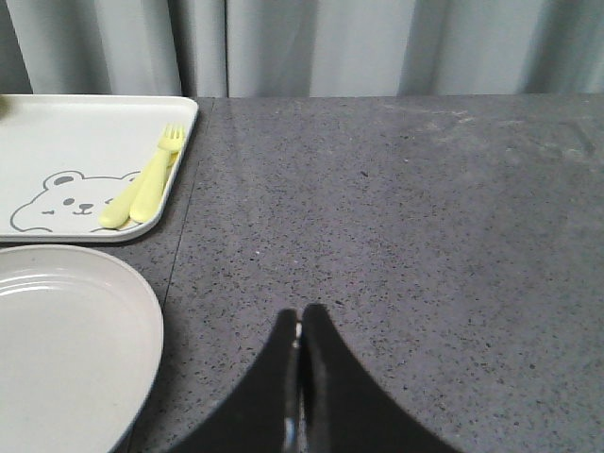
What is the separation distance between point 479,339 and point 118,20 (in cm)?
52.7

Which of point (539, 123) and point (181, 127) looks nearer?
point (181, 127)

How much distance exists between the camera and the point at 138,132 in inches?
20.83

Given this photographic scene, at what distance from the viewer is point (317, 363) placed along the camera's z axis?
3.35 inches

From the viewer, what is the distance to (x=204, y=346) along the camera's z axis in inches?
11.98

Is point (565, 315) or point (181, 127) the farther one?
point (181, 127)

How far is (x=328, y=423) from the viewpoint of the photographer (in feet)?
0.219

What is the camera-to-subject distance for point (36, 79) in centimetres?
60.0

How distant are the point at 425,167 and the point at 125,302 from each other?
32.0cm

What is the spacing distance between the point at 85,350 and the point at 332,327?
0.840 ft

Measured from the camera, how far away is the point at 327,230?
0.399 m

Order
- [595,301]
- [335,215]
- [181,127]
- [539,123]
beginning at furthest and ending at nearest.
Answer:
1. [539,123]
2. [181,127]
3. [335,215]
4. [595,301]

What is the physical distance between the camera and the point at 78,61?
2.018 feet

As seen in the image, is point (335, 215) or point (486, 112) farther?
point (486, 112)

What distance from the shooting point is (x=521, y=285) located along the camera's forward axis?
1.154 feet

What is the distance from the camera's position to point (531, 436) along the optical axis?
0.852 feet

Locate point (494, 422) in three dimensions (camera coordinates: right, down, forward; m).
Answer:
(0.111, 0.117, 0.266)

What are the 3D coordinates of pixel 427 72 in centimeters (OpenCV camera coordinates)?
(17.5, -19.6, 63.8)

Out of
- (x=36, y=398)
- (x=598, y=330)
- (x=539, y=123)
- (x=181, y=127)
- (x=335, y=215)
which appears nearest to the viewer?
(x=36, y=398)

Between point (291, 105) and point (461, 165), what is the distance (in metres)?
0.231

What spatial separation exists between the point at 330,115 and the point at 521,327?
1.140ft

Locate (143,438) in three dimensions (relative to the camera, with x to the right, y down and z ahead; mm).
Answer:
(-85, 122, 257)

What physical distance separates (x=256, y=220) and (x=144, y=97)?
0.271 meters
